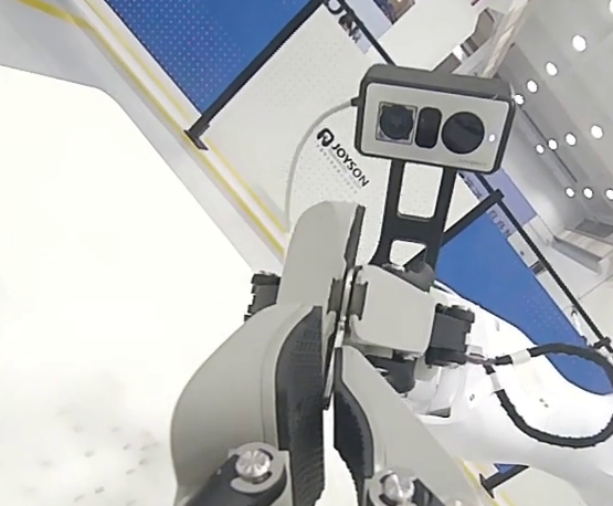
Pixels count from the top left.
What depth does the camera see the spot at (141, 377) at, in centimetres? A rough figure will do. 40 cm
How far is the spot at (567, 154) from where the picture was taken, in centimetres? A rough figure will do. 663 cm
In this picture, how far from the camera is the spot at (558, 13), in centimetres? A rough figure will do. 629 cm
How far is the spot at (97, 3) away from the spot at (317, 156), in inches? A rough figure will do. 60 in
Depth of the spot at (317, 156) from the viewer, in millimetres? 3155 mm
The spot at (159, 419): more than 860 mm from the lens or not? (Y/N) N
